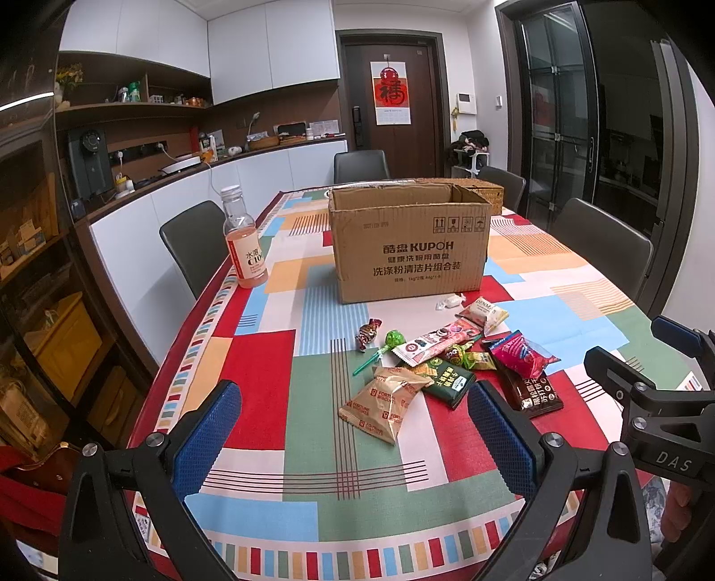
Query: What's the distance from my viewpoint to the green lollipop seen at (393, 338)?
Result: Depth: 32.6 centimeters.
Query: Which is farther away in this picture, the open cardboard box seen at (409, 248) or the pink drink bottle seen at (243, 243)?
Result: The pink drink bottle.
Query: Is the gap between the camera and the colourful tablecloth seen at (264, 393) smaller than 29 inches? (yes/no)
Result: yes
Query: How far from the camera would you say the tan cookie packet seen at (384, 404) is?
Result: Estimated at 24.1 centimeters.
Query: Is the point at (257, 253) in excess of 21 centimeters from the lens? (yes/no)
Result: yes
